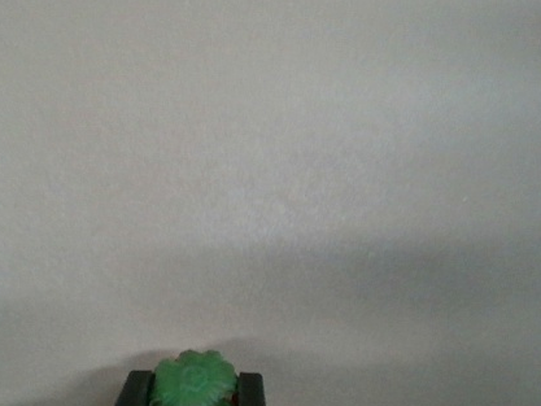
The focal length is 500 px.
Input: Pick the farther one: point [496, 55] or point [383, 385].
Output: point [496, 55]
Input: How far away from the viewer does point [291, 387] sit?
Output: 19.1 centimetres
Input: At what distance from the camera does point [479, 161] appear?
Output: 22.8 centimetres
Input: What's the depth to point [179, 374]?
Output: 14.9 centimetres
